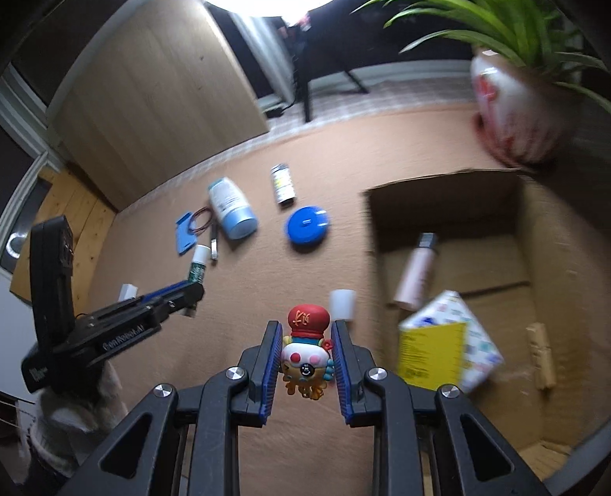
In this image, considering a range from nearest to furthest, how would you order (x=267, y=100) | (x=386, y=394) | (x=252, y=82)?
(x=386, y=394)
(x=252, y=82)
(x=267, y=100)

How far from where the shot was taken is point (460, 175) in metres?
0.171

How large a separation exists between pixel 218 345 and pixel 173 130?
0.445 m

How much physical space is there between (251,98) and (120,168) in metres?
0.403

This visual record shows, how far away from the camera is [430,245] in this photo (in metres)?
0.194

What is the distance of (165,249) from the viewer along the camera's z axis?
1.237ft

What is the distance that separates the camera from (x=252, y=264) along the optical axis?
0.287 m

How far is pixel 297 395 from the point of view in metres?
0.194

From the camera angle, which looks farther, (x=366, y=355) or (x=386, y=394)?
(x=366, y=355)

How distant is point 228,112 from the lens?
400 mm

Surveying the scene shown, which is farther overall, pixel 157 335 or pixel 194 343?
pixel 157 335

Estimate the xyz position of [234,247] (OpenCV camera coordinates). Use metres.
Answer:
(-0.095, -0.002, 0.312)

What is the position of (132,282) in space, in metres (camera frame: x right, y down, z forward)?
(-0.338, 0.061, 0.380)

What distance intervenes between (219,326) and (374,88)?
51.4 centimetres

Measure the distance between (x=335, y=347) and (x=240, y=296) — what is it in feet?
0.631

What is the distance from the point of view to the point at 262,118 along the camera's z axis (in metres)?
0.415

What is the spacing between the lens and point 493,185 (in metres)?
0.170
